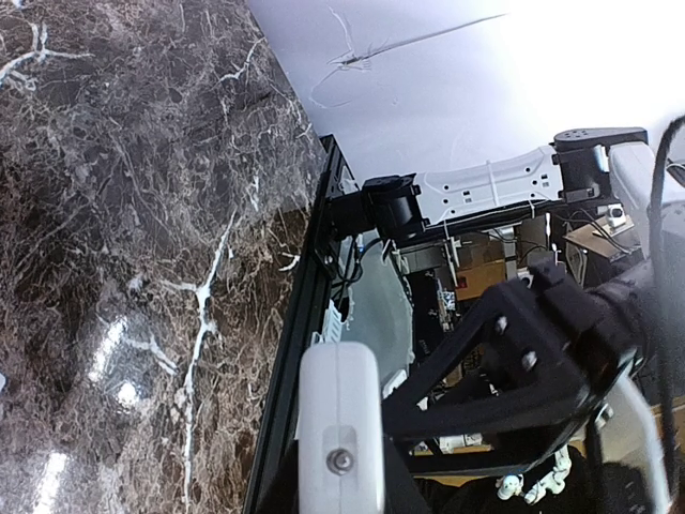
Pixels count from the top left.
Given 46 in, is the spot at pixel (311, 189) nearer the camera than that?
Yes

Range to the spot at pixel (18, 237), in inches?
5.7 in from the camera.

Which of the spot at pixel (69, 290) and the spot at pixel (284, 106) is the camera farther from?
Looks like the spot at pixel (284, 106).

